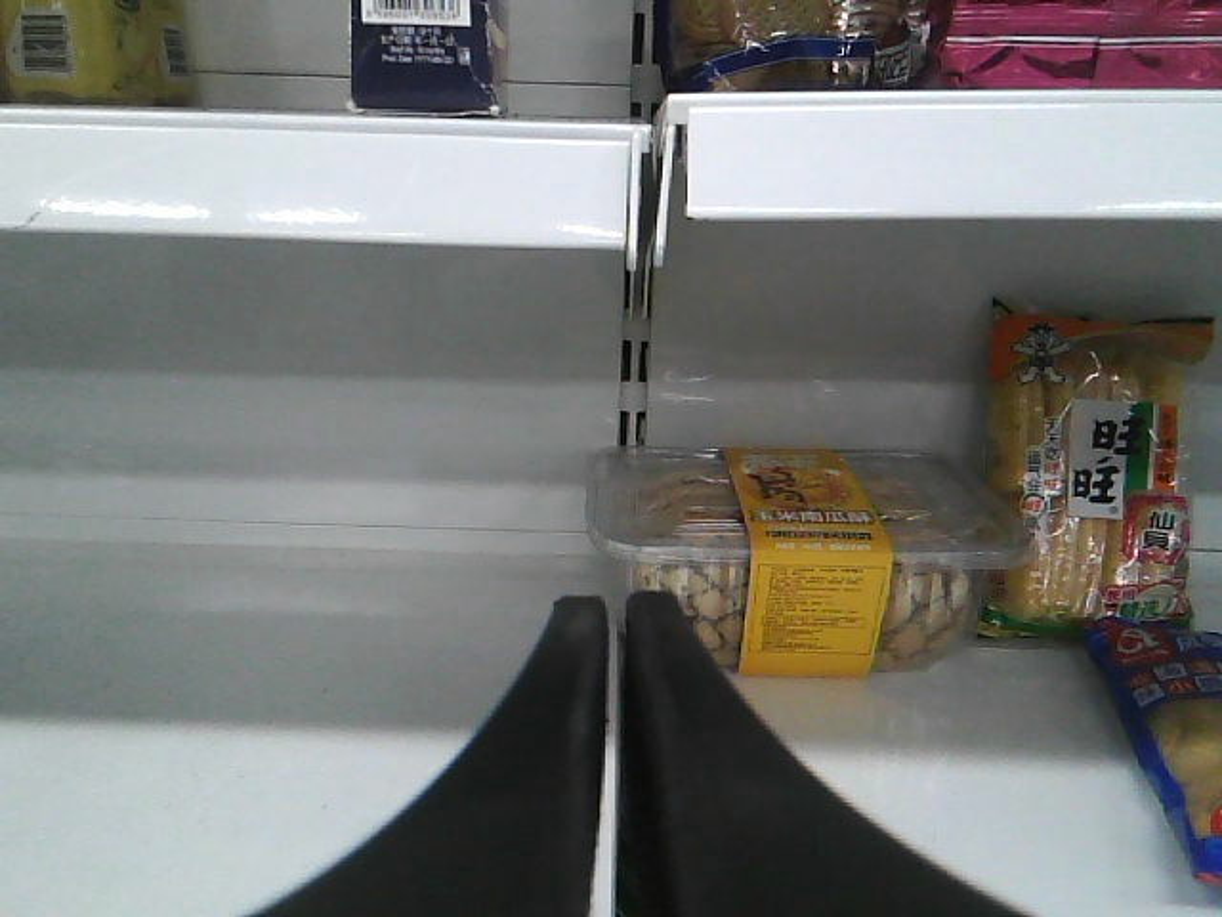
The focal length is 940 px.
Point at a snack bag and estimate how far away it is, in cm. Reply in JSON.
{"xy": [1093, 480], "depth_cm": 56.2}
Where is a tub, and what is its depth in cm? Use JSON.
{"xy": [802, 562], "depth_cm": 48.8}
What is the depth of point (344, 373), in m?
0.64
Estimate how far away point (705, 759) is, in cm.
8.0
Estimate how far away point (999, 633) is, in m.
0.57
